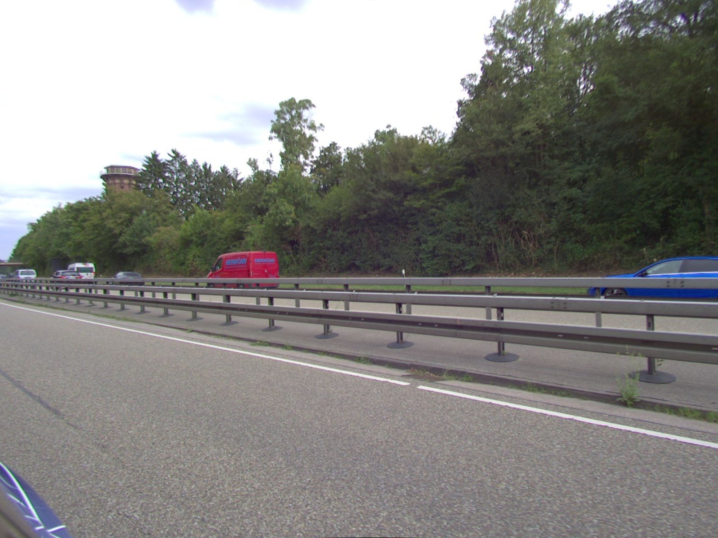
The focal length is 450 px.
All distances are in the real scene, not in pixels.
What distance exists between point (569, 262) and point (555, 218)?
3466 mm

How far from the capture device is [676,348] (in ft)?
16.2

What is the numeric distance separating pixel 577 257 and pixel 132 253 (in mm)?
60216

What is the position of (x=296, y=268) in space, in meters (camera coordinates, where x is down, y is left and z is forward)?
(-0.01, 3.30, 23.93)

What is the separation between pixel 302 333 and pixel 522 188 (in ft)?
59.8

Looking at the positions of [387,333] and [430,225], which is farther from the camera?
[430,225]

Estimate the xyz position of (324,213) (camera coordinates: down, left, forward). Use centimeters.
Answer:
(-434, 272, 3598)

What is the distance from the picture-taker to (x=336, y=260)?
3382cm

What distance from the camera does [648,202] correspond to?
2057 centimetres

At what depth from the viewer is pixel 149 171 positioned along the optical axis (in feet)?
240

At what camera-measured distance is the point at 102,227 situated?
6859 centimetres

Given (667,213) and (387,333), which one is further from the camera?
(667,213)

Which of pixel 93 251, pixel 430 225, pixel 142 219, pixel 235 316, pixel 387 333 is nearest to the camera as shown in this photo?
pixel 387 333

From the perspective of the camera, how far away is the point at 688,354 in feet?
15.9

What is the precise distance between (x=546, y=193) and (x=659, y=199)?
20.9 feet

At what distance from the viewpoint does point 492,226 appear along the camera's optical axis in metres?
24.6

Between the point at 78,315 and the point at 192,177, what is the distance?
64658 mm

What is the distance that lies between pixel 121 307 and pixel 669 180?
2358 centimetres

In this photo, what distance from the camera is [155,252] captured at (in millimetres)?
60758

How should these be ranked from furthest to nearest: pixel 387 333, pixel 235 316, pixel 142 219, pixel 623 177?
pixel 142 219 > pixel 623 177 > pixel 235 316 > pixel 387 333

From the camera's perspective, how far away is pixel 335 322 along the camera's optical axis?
8.82m

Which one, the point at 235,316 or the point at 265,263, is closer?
the point at 235,316

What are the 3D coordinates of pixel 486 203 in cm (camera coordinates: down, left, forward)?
(-352, -712, 2466)
